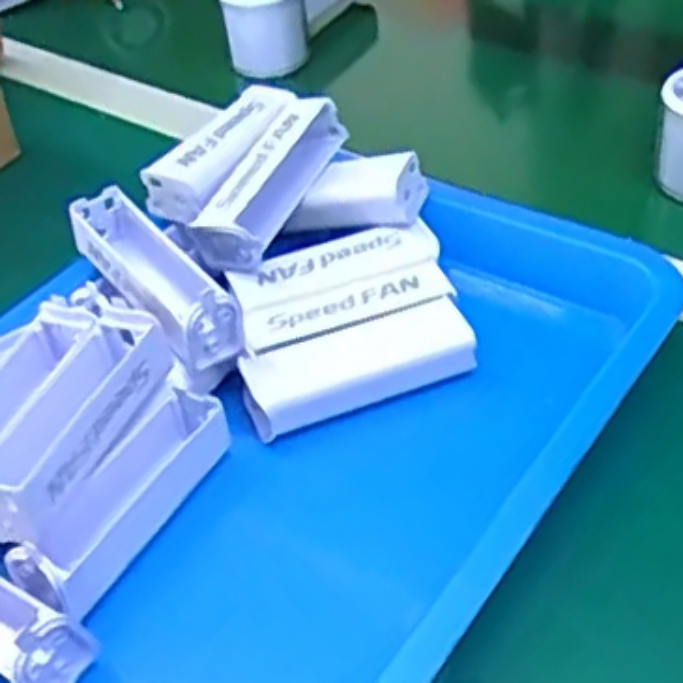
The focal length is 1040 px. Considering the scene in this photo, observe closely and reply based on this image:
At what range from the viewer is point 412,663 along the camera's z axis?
33.3 cm

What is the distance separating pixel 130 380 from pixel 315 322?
0.313 ft

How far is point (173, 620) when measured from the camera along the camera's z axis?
0.40 meters

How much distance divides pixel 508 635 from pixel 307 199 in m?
0.25

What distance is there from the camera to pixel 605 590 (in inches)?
15.48

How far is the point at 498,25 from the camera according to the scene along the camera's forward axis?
3.589 ft

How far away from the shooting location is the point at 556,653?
37.4 centimetres

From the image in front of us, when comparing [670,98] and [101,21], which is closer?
[670,98]

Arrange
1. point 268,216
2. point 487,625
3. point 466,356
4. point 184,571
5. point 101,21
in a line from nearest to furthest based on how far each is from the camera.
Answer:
point 487,625 → point 184,571 → point 466,356 → point 268,216 → point 101,21

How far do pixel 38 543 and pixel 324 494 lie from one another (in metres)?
0.12

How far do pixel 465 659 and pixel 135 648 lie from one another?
0.402ft

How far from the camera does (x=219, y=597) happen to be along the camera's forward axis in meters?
0.42

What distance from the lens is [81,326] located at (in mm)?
436

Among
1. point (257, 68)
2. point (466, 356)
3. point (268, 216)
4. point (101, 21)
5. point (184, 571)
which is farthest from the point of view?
point (101, 21)

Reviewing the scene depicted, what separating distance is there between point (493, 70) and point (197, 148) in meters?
0.69

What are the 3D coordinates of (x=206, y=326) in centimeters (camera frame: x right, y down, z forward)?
(-5.7, -0.6, 44.1)

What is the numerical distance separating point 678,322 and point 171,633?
0.815 feet

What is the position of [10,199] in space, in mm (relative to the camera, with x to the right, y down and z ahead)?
(-209, -90, 661)

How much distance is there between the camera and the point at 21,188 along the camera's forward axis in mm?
682

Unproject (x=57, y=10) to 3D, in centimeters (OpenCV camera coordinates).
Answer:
(-24.6, -28.6, 90.5)

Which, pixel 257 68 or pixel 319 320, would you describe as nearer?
pixel 319 320

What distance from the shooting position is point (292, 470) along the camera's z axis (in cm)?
44.8

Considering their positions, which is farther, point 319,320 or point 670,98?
point 670,98
